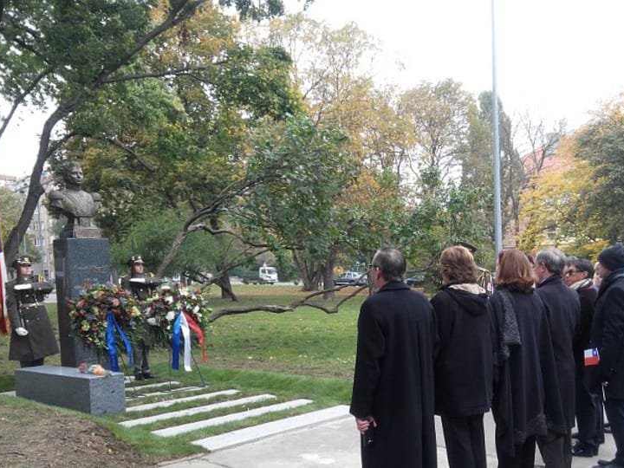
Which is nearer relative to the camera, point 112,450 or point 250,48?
point 112,450

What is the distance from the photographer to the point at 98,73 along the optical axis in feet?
50.4

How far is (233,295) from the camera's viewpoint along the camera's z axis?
112 feet

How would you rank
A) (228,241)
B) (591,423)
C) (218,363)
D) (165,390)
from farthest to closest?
(228,241), (218,363), (165,390), (591,423)

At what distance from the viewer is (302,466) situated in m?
5.71

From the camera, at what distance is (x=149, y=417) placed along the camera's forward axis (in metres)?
7.85

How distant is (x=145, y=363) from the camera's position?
35.4 feet

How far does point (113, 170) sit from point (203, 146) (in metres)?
8.04

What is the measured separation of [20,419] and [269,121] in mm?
13461

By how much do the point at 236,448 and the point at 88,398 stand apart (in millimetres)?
2377

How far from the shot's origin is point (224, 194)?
47.2ft

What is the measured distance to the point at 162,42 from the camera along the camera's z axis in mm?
25378

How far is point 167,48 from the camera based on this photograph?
27.3m

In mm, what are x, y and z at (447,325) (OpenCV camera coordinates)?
(936, 631, 4201)

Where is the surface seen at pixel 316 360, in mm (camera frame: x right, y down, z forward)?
(102, 2573, 12505)

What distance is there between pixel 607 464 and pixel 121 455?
177 inches

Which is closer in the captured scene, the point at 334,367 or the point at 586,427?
the point at 586,427

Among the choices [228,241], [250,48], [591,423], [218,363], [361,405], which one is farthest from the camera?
[228,241]

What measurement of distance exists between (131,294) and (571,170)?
23412mm

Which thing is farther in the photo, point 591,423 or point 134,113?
point 134,113

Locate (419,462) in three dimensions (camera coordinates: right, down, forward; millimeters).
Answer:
(697, 1486, 3970)

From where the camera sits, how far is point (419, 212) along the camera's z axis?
1415cm

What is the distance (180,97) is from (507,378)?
78.7 feet
